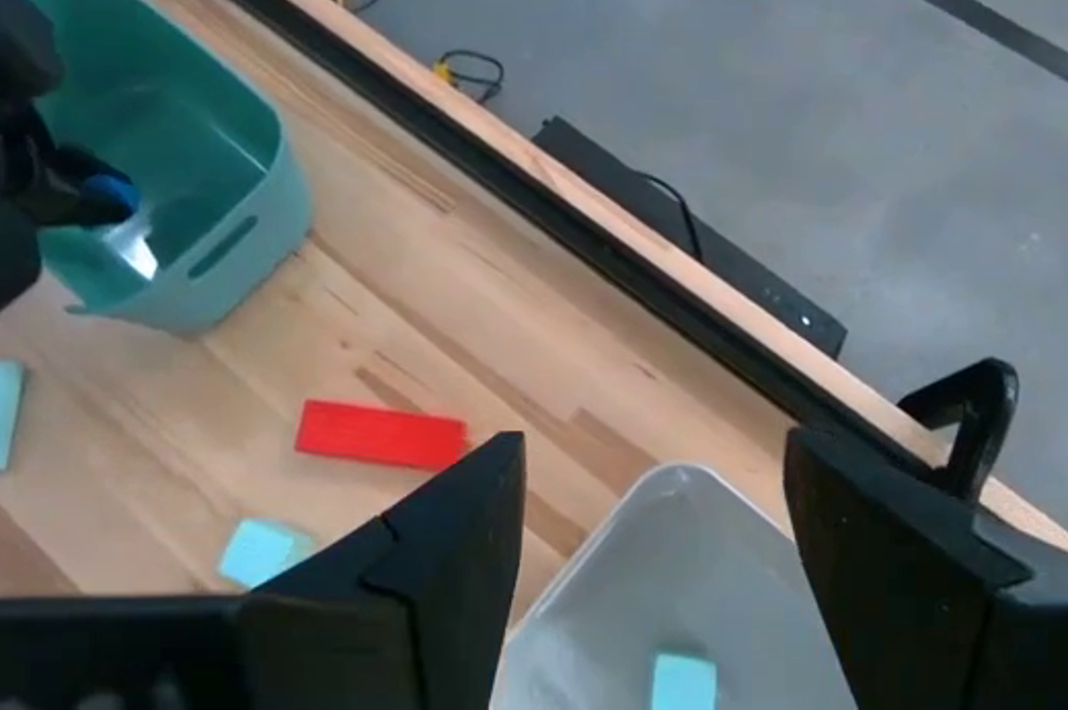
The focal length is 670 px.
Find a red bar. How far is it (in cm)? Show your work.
Pixel: (348, 431)
Opposite edges: (378, 463), (385, 412)
Size in pixels = √((385 - 378)² + (463 - 412)²) = 51 px
Physical size ≈ 2.8 cm
Distance from the camera = focal length × physical size / size in pixels = 670 × 2.8 / 51 = 36.8 cm
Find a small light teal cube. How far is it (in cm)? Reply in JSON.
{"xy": [270, 546], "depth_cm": 33.6}
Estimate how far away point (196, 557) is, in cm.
36.3
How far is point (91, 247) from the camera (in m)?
0.41
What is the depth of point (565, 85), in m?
1.48
